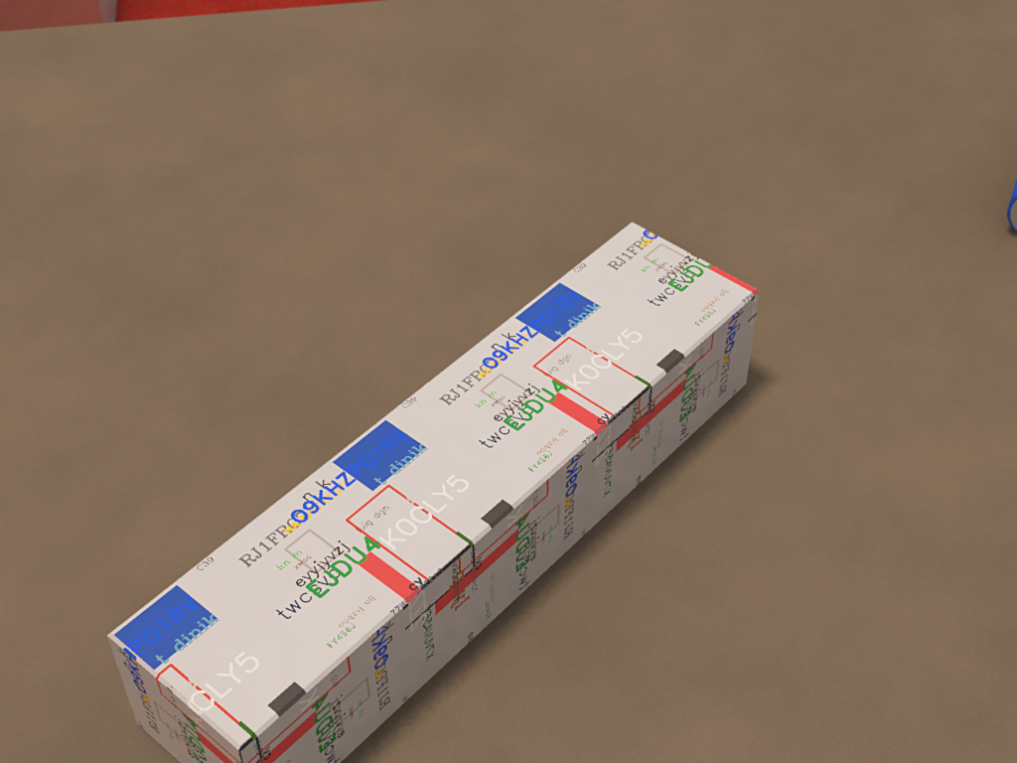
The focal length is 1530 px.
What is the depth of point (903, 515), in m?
0.408
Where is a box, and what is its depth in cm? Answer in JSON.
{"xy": [437, 514], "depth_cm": 36.1}
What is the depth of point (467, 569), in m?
0.359
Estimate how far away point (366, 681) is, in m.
0.347
